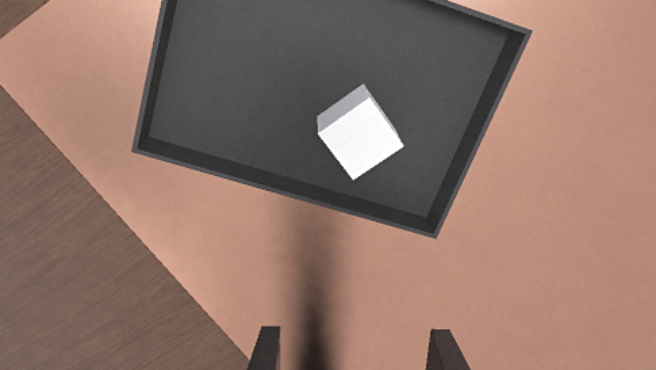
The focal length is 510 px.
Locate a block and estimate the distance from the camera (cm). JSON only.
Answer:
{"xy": [357, 132], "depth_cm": 35.4}

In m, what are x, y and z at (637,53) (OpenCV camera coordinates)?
(0.234, -0.099, 0.384)

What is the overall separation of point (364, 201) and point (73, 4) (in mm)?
262

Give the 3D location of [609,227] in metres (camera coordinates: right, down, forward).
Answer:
(0.243, 0.036, 0.444)

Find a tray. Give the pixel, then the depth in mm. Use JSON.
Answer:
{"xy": [303, 54], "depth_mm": 373}

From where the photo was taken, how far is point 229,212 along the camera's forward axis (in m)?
0.427

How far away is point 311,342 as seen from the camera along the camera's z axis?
1.590 feet

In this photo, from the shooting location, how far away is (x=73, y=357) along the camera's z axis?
4.449ft

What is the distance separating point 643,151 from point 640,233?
78 mm

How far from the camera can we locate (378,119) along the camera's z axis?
350mm

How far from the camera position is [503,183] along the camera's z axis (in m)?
0.424

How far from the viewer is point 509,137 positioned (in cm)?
40.8

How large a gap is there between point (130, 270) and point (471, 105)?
3.551 feet

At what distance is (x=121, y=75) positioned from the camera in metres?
0.378

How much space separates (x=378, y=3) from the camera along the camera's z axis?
36.0 cm
